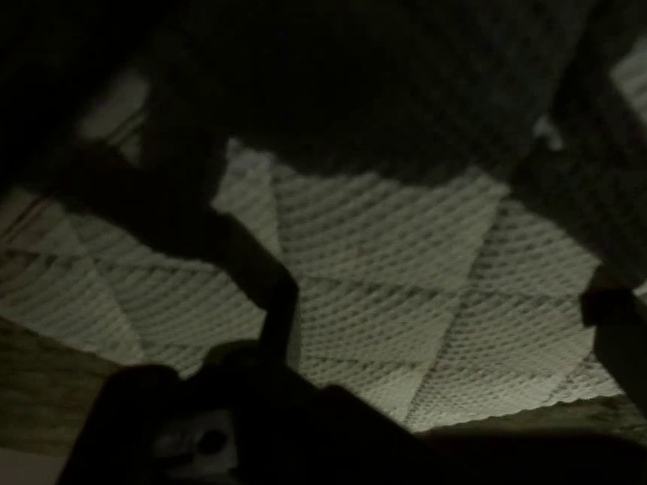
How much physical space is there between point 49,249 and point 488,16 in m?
0.12

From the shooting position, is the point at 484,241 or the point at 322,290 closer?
the point at 484,241

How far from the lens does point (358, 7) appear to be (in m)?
0.09

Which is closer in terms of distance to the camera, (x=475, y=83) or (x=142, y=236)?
(x=475, y=83)

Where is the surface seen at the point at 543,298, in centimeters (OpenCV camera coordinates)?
(6.0, 1.5, 14.7)

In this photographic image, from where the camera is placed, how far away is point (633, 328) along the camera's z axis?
13.8 cm

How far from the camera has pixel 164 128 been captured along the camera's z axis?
0.11 meters

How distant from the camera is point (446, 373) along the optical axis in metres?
0.19

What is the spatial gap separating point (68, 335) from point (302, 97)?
14.2 cm

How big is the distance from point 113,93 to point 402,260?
0.247ft

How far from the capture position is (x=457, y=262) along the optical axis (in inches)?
5.40

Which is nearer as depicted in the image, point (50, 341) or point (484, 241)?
point (484, 241)

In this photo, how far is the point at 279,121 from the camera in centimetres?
10.5

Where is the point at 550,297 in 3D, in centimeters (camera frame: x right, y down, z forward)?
(6.1, 1.5, 14.6)

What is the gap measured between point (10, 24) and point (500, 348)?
0.15 meters

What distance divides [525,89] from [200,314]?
0.12 m

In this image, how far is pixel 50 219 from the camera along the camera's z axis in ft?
0.46

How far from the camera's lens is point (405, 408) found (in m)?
0.23

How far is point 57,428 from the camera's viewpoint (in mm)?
322

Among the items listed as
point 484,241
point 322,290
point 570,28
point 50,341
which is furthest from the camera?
point 50,341

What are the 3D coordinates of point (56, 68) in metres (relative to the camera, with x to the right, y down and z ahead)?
(-0.049, -0.032, 0.103)

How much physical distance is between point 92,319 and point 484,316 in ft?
0.41

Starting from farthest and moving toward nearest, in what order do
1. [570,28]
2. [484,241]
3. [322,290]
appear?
1. [322,290]
2. [484,241]
3. [570,28]
